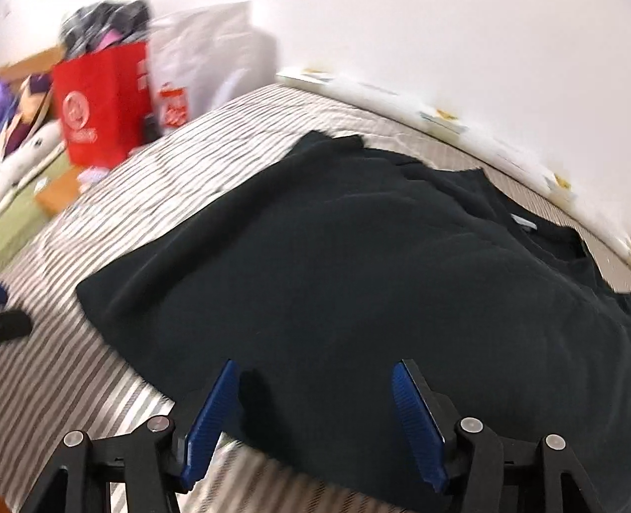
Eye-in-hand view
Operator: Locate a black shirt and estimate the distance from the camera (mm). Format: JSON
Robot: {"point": [383, 265], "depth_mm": 198}
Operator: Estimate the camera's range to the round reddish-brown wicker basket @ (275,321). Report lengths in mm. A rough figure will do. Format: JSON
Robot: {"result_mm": null}
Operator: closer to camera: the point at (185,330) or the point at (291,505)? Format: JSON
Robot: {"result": "point at (291,505)"}
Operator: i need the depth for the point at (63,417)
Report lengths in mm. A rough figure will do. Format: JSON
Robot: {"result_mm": 127}
